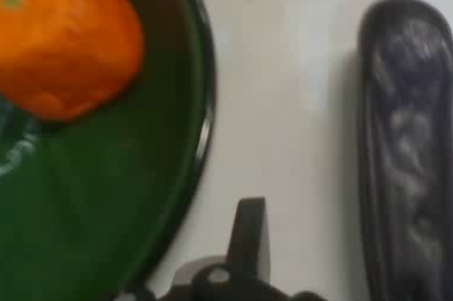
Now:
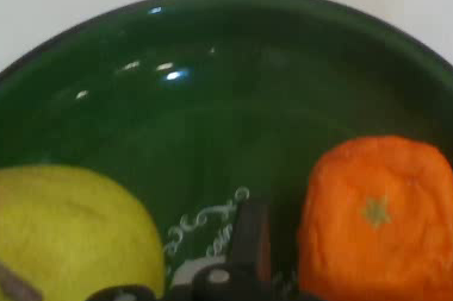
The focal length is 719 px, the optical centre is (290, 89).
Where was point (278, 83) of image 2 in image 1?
out of view
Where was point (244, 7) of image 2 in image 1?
out of view
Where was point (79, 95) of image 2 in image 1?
out of view
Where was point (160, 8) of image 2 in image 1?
out of view
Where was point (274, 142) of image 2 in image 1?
out of view
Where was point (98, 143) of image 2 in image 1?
out of view
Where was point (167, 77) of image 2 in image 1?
out of view
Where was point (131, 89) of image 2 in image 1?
out of view
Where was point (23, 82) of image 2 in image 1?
out of view
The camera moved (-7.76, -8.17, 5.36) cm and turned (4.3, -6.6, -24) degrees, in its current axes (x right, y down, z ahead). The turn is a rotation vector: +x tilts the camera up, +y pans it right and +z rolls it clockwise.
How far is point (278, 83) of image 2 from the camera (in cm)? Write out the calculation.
Same point in image 1: out of view, so can't triangulate
Depth ~ 28.8 cm
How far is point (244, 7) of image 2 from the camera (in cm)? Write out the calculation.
Same point in image 1: out of view, so can't triangulate
Depth ~ 28.2 cm
